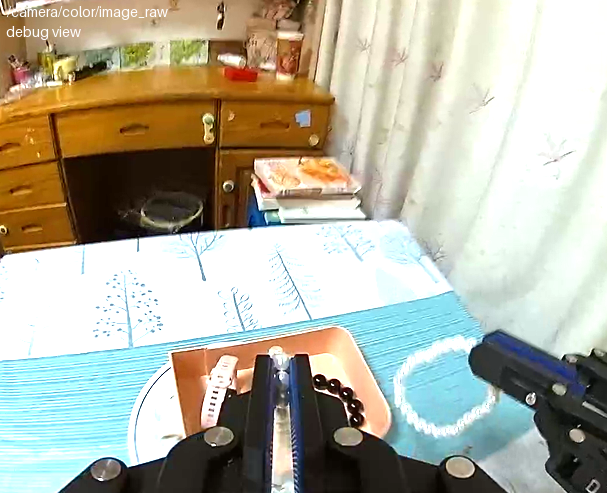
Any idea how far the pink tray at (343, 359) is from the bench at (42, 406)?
32.1 cm or so.
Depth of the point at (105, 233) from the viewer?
It's 126.1 cm away.
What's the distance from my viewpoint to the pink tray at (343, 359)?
The depth is 36.3 cm.
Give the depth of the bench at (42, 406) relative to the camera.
I'd estimate 26.5 cm.
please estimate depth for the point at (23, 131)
It's roughly 79.0 cm from the lens.
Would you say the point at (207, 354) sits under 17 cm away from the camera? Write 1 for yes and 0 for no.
0
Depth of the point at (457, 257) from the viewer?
I'd say 60.8 cm.
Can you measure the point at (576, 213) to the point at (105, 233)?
Best guess: 144.1 cm.
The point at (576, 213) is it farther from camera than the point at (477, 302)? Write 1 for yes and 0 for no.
0
